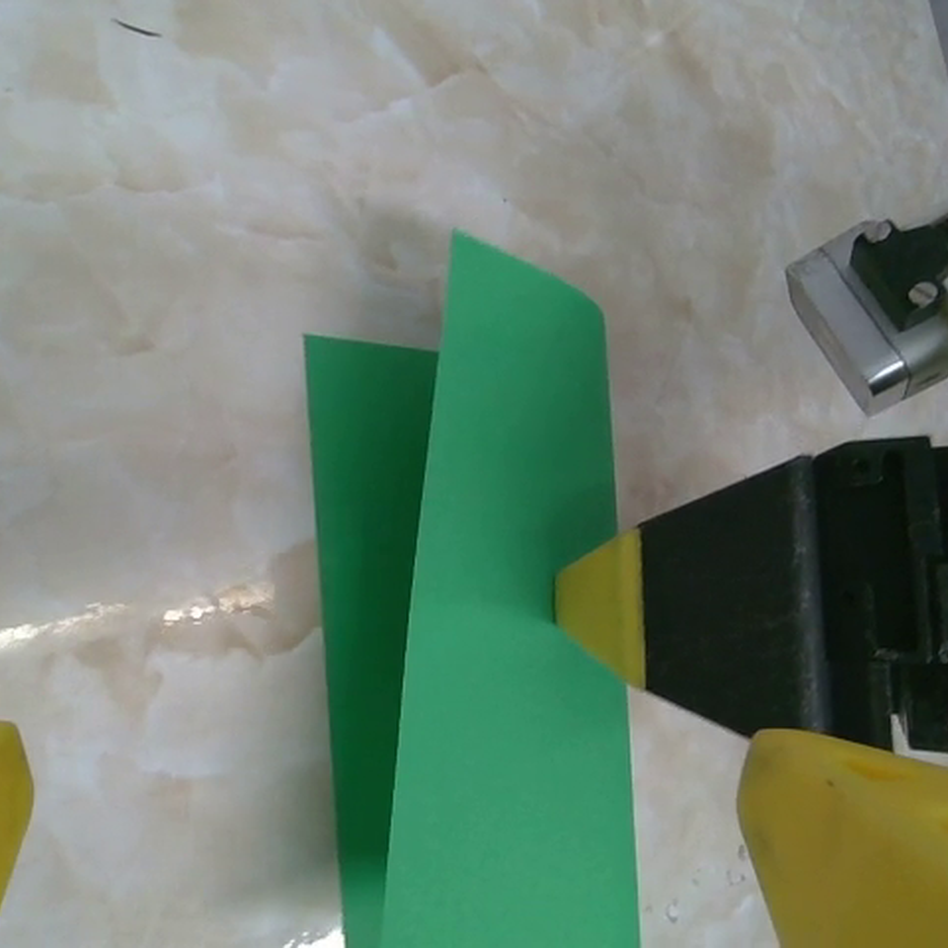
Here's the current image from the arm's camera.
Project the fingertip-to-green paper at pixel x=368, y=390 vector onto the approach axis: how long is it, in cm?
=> Roughly 15.1 cm.
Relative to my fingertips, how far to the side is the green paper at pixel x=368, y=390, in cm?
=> Left 0.6 cm.
